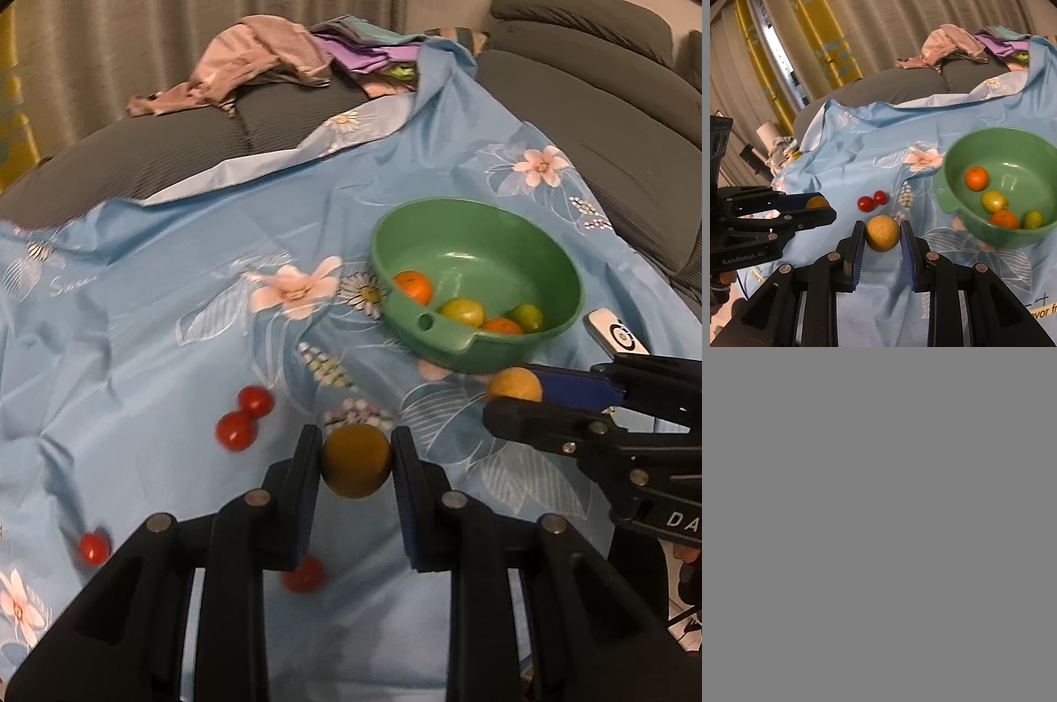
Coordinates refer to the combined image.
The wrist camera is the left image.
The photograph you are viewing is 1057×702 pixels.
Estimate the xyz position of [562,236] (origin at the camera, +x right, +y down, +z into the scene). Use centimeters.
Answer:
(33.6, -18.3, 42.6)

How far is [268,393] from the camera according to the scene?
260mm

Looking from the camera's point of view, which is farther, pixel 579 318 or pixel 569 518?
pixel 579 318

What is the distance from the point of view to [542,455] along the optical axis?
0.740 ft

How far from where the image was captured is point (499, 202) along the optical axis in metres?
0.503

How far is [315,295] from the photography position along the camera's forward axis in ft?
1.008

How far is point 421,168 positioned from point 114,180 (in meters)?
0.551

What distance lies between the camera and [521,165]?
0.514m

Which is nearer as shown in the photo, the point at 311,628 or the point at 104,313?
the point at 311,628

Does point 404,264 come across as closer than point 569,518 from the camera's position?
No

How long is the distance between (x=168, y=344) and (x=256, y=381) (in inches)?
3.81

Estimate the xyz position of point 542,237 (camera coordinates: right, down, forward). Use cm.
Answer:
(20.5, -12.3, 29.8)

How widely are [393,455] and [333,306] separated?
239 mm

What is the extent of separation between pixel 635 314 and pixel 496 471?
30.8 centimetres

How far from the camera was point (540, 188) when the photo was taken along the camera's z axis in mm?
494

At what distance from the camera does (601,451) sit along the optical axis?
82 mm

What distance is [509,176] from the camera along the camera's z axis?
1.719 feet
